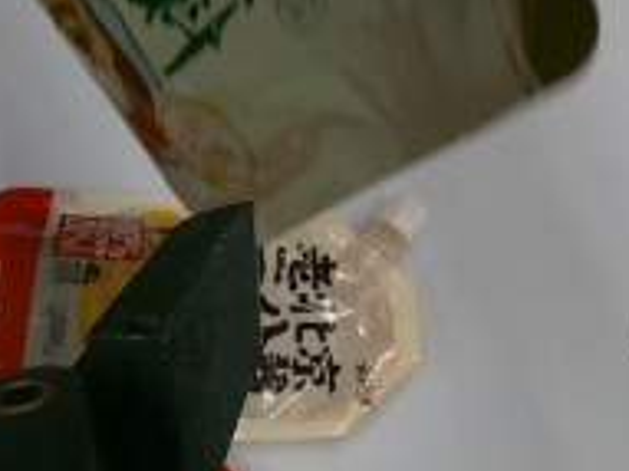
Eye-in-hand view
The 3D distance between point (x=327, y=258) and point (x=113, y=195) comes to 0.087 m.
Weighing point (x=113, y=195) against point (x=172, y=314) for camera distance, the nearer is point (x=172, y=314).
Relative to the camera, point (x=218, y=337) sits at a depth of 0.088 m.
In camera coordinates, point (x=83, y=225) has a depth of 0.269 m.
In camera coordinates, point (x=327, y=258) has a depth of 0.288 m.
